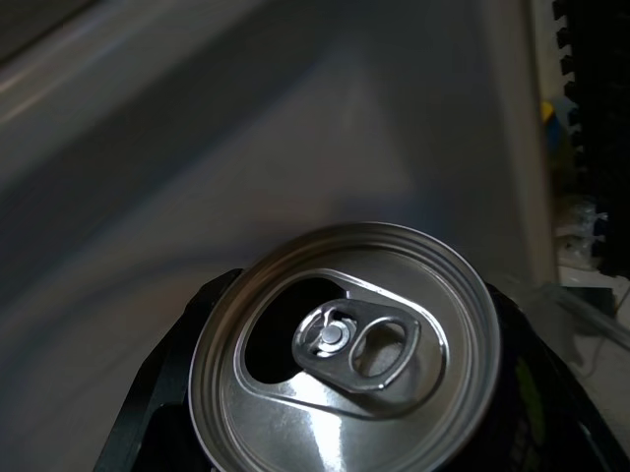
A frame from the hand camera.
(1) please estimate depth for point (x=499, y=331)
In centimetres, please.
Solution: 6.6 centimeters
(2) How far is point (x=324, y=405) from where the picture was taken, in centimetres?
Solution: 6.7 centimeters
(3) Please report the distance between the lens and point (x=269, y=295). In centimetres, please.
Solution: 7.9 centimeters
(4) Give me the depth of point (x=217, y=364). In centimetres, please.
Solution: 7.2 centimeters
